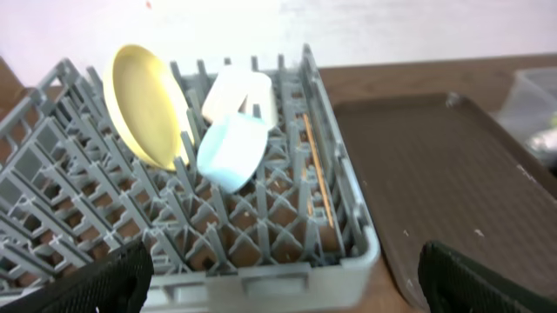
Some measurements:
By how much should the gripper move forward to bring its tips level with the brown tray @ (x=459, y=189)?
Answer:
approx. 28.9 cm
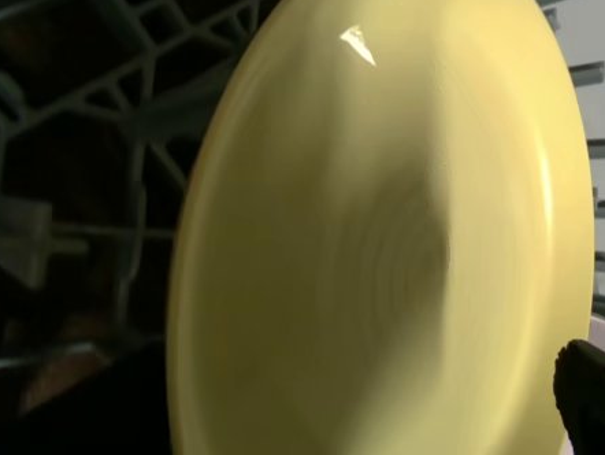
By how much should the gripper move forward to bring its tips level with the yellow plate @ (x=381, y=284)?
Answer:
approx. 3.5 cm
